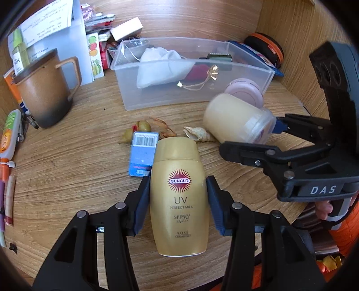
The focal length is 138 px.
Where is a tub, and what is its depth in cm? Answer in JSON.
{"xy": [238, 122], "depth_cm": 12.4}
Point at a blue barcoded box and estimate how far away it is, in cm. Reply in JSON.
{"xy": [142, 154], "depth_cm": 13.2}
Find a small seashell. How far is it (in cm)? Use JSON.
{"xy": [197, 134], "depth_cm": 15.7}
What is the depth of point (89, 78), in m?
0.229
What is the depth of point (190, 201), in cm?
9.5
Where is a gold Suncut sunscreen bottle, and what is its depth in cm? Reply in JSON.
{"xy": [179, 195], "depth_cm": 9.7}
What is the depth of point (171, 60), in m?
0.137
